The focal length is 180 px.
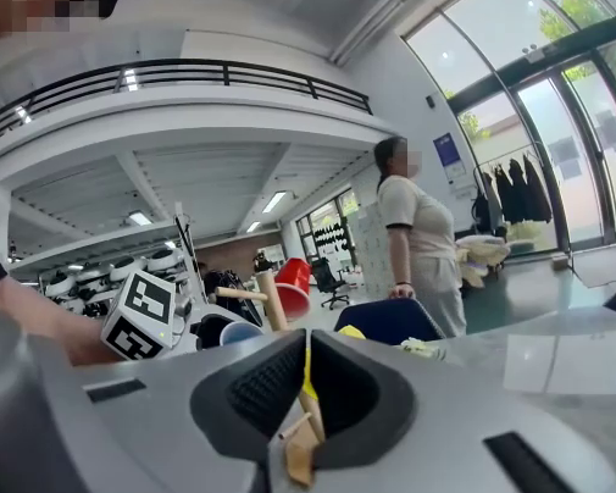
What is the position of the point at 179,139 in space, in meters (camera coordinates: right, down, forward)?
(-1.206, -0.982, 1.359)

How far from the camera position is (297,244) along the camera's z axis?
5.854 meters

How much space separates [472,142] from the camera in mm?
1963

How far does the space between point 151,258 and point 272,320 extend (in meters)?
1.569

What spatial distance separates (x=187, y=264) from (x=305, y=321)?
8.933 feet

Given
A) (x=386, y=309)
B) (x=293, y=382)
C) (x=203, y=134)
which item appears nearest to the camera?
(x=293, y=382)

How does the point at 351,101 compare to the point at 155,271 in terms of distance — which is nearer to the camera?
the point at 155,271

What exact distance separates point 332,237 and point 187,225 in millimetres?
4290

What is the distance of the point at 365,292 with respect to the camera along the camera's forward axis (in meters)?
3.937

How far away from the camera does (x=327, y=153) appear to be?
308.3 centimetres

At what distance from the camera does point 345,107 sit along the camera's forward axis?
2168 millimetres

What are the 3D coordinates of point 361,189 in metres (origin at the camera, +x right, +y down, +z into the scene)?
(1.177, -1.243, 3.802)

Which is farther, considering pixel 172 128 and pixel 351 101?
pixel 351 101

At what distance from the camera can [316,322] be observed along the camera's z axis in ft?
10.678

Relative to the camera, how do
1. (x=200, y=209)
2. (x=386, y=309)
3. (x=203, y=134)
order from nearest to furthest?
(x=386, y=309) → (x=203, y=134) → (x=200, y=209)

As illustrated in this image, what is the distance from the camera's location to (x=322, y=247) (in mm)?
5700

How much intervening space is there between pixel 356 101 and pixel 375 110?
41.4 cm

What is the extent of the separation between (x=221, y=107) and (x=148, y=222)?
238.7cm

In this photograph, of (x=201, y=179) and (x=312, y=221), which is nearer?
(x=201, y=179)

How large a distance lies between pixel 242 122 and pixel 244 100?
0.832 ft

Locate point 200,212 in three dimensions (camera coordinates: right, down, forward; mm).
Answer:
(-2502, -762, 3883)

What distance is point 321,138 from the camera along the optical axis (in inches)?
82.03

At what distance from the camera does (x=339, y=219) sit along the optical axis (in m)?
4.927
